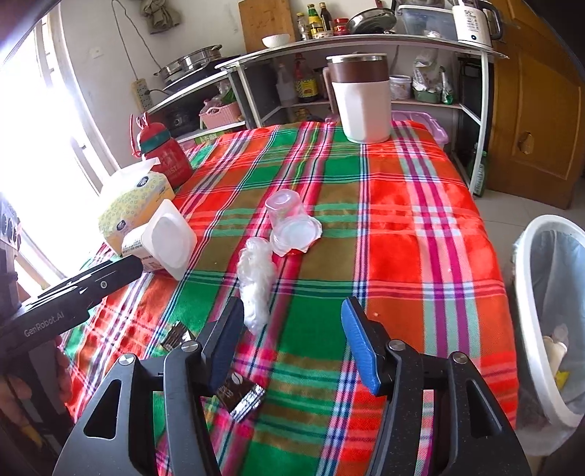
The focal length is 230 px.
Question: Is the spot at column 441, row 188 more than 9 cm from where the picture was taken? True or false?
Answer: True

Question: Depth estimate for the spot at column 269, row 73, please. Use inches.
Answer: 37.6 in

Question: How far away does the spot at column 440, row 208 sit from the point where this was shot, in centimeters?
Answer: 17.7 cm

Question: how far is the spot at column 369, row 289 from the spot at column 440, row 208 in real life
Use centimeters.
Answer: 11.2 cm

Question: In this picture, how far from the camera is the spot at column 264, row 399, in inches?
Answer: 4.5 in

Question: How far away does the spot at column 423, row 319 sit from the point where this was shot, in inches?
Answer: 4.9 in

